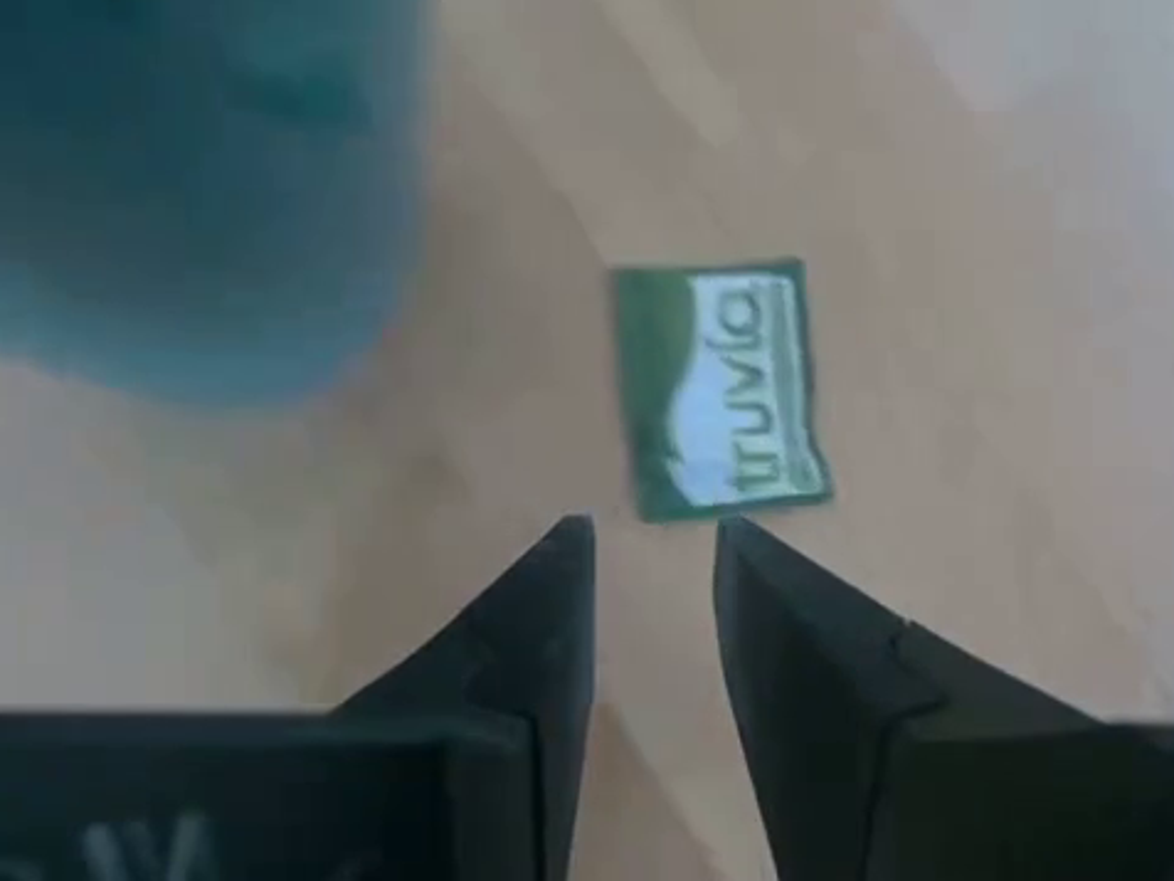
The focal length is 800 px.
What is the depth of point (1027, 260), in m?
0.178
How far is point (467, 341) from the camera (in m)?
0.160
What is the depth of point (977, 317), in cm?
17.4
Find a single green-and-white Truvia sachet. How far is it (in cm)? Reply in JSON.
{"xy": [723, 396], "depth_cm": 16.1}
